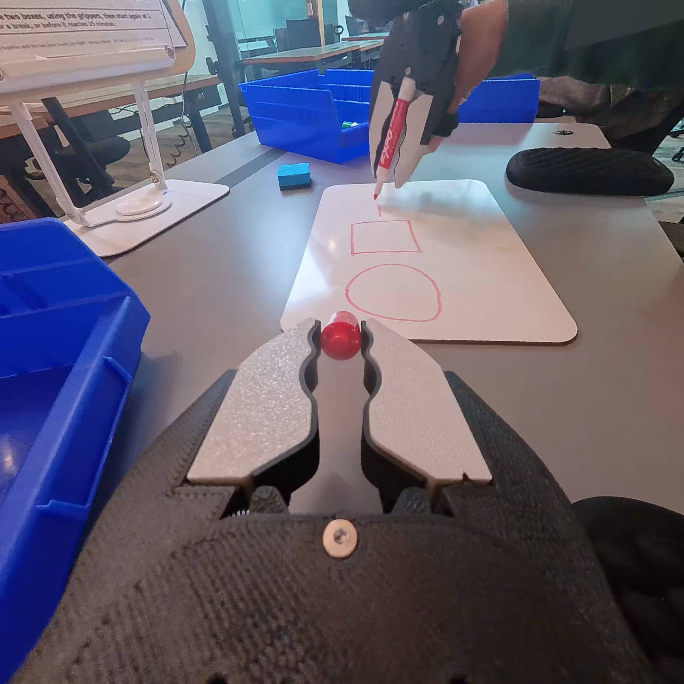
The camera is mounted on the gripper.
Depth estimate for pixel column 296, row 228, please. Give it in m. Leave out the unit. 0.358
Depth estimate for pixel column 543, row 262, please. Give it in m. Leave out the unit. 0.277
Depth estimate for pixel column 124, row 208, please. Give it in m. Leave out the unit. 0.404
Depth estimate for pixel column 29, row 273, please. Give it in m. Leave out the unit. 0.178
